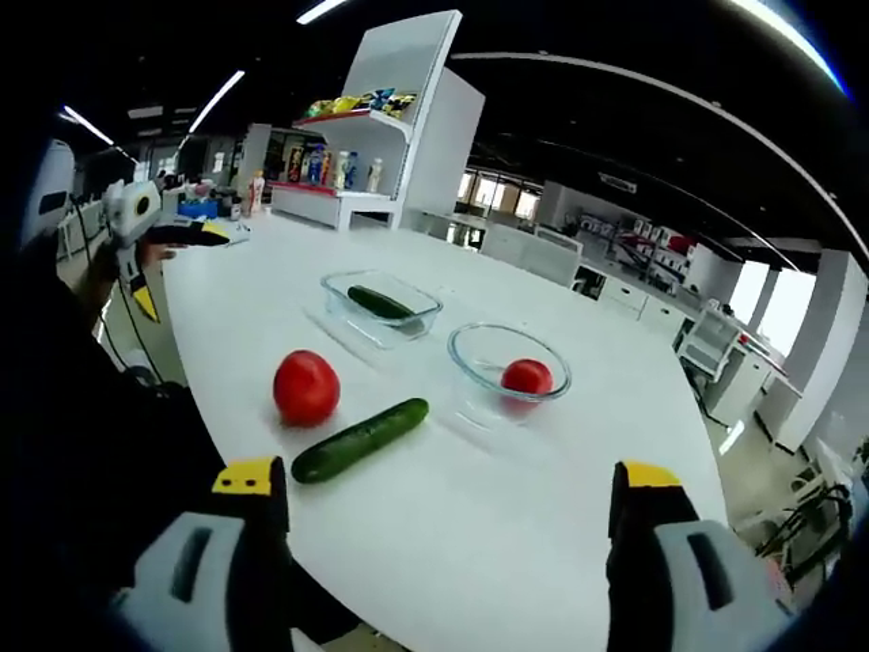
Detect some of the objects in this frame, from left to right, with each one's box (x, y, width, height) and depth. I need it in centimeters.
1. red tomato: [273, 350, 66, 77], 23.4 cm
2. green cucumber: [291, 398, 138, 86], 19.9 cm
3. white display shelf: [293, 109, 120, 34], 111.4 cm
4. snack bag: [304, 101, 30, 17], 106.0 cm
5. snack bag: [333, 96, 27, 17], 99.2 cm
6. green cucumber: [348, 285, 67, 34], 47.6 cm
7. snack bag: [356, 88, 39, 22], 91.6 cm
8. snack bag: [383, 94, 34, 24], 103.2 cm
9. round glass bowl: [448, 323, 124, 104], 43.9 cm
10. white office chair: [481, 224, 100, 64], 116.1 cm
11. red tomato: [501, 359, 53, 35], 34.9 cm
12. white drawer cabinet: [597, 293, 44, 28], 209.1 cm
13. white drawer cabinet: [600, 277, 48, 34], 208.2 cm
14. white drawer cabinet: [640, 296, 46, 48], 192.7 cm

